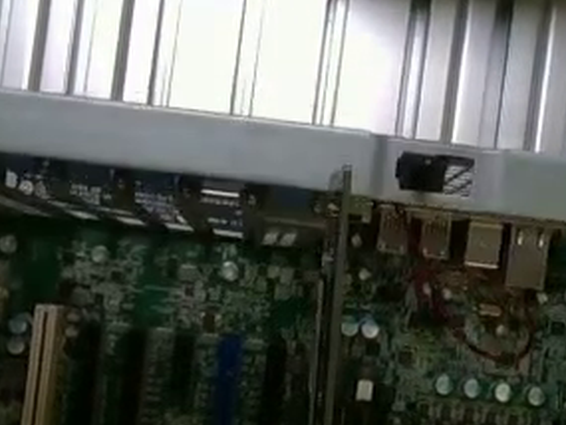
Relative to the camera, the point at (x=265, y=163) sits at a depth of 0.20 meters.
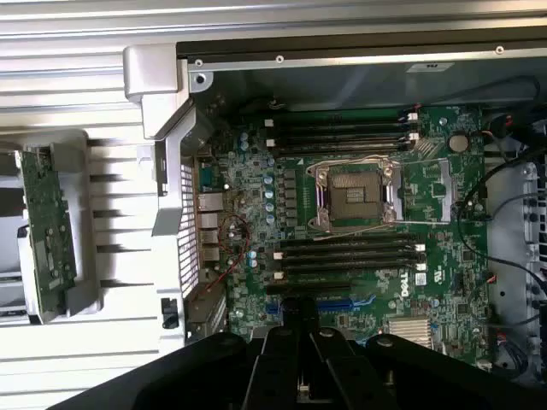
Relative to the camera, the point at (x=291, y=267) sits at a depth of 0.36 meters.
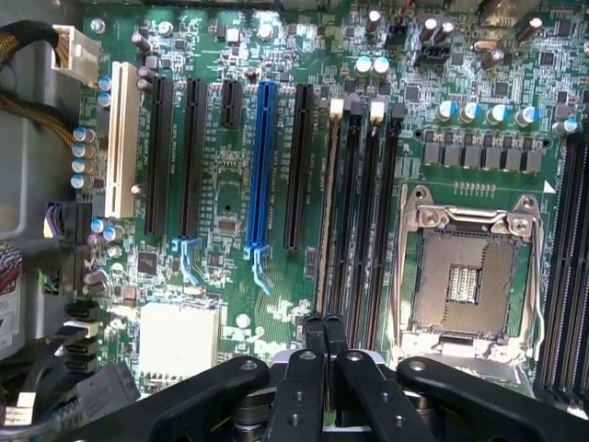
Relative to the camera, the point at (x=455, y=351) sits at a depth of 0.20 meters.
